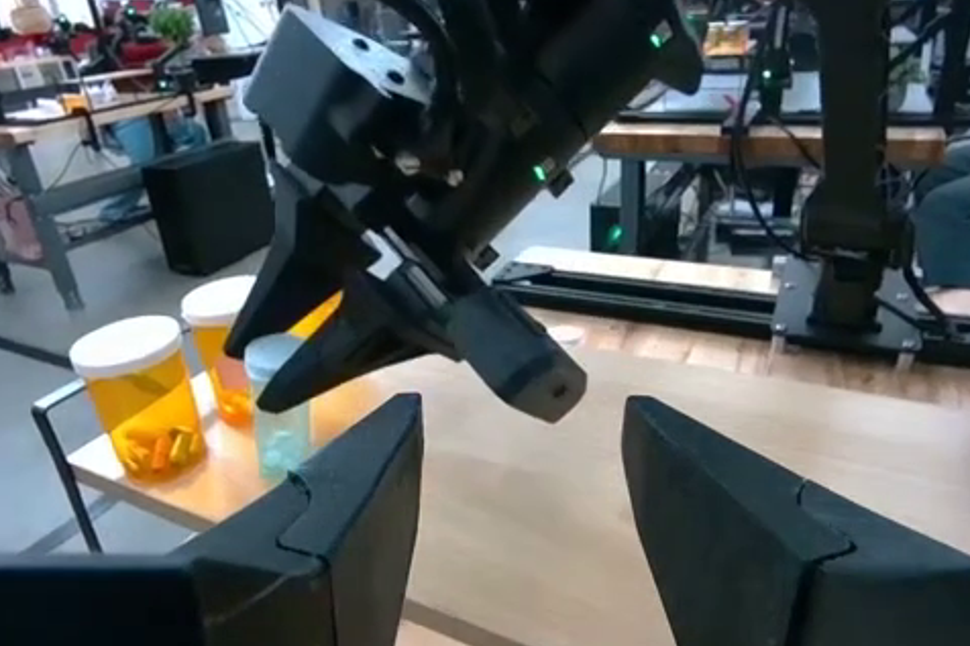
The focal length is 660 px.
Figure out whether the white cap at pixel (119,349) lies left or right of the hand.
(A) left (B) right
(A) left
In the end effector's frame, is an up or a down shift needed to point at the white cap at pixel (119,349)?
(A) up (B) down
(B) down
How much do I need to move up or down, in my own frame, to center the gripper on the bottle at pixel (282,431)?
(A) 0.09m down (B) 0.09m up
(A) 0.09m down
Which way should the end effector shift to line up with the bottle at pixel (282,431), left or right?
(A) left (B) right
(A) left
